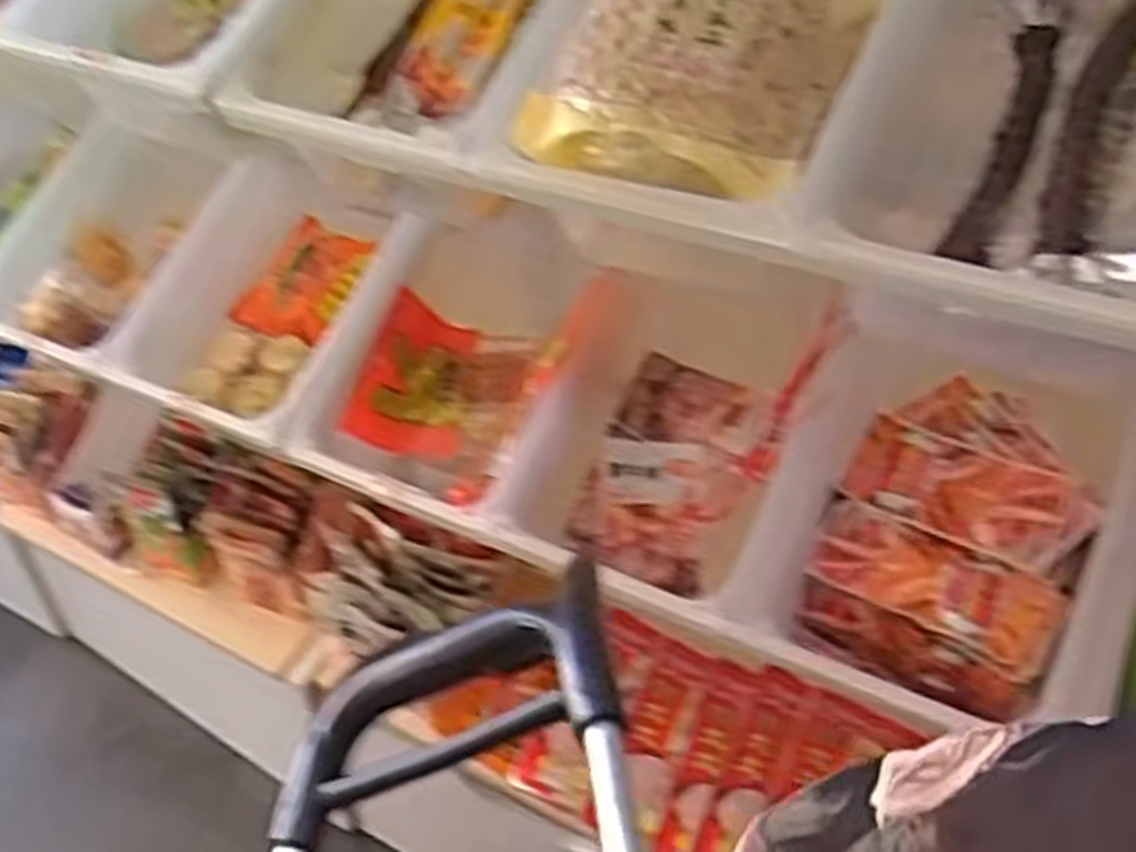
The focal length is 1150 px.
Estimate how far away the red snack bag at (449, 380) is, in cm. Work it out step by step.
Opposite edges: (521, 340), (443, 494)
True span ≈ 15.6 cm
Span in pixels = √((521 - 443)² + (494 - 340)²) = 173 px
Distance = focal length × true span / span in pixels = 1150 × 15.6 / 173 = 103.7 cm
